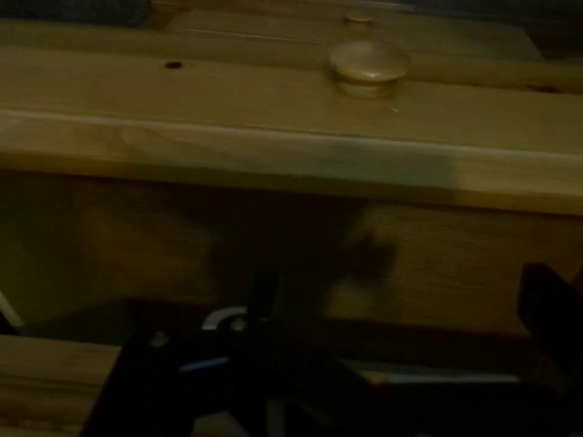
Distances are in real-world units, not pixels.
From the spot at <14, 324> to the spot at <359, 35> it is 531 millimeters.
Depth-wise, of the spot at <149, 249> and the spot at <527, 156>, the nearer is the spot at <527, 156>.
Taking depth into account, the spot at <508, 75> and the spot at <527, 156> are 97 millimeters apart.
Measured from the camera, the spot at <508, 75> is 283 millimeters away.
